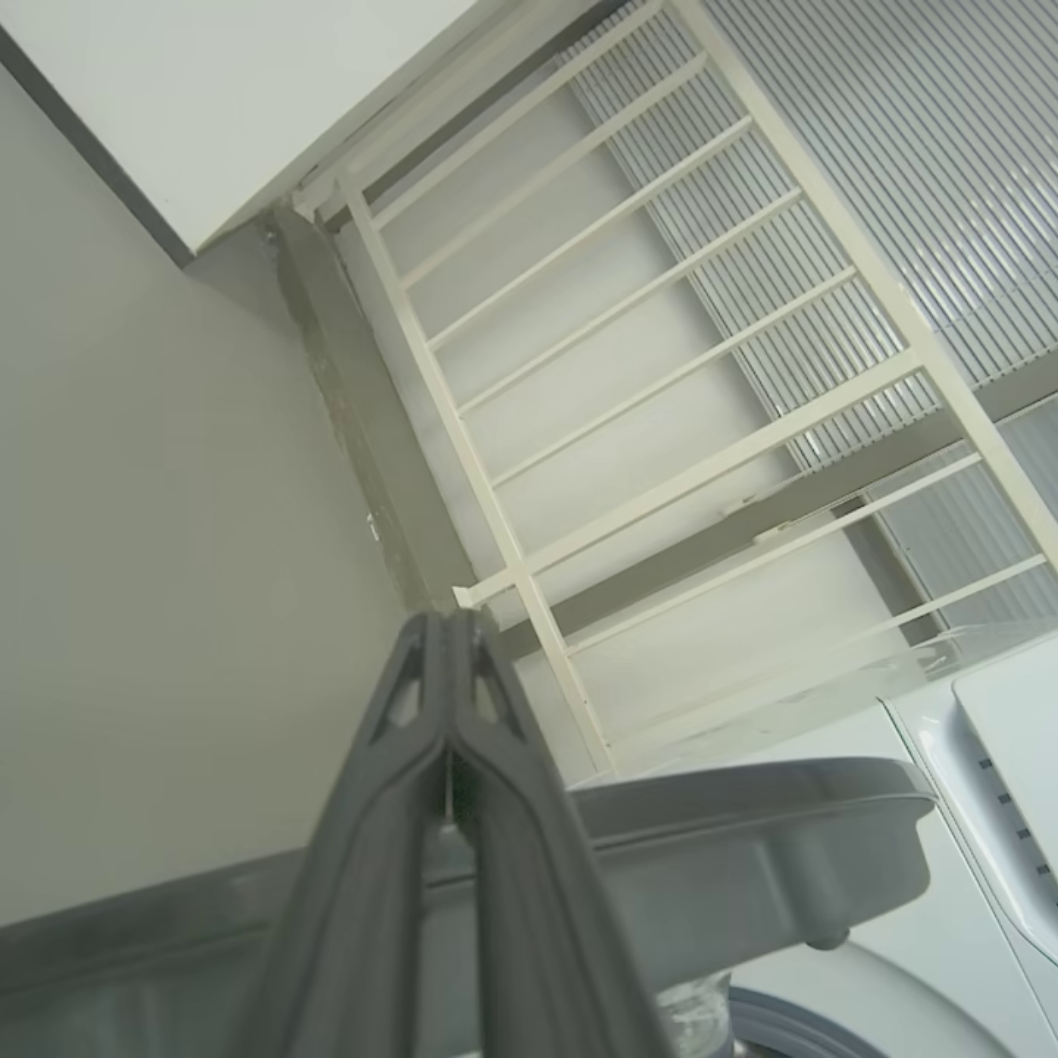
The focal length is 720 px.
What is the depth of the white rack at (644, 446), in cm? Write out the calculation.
True size ≈ 79.7 cm
Edges: (496, 541), (899, 285)
Apparent size = sqrt((899 - 496)^2 + (541 - 285)^2) = 477 px
Depth = focal length * true size / apparent size = 720 * 79.7 / 477 = 120.3 cm
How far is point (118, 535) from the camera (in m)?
0.945
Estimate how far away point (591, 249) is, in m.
1.413
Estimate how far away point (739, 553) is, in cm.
126.6
